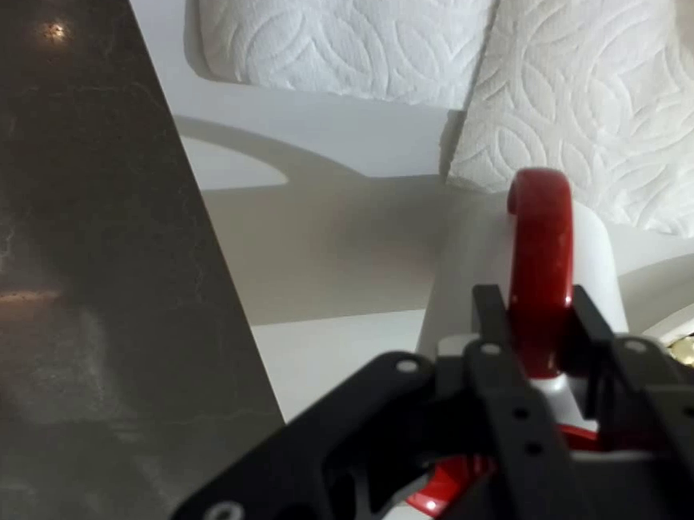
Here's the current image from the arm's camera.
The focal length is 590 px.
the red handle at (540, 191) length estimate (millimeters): 61
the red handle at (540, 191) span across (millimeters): 16
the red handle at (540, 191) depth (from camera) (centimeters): 17
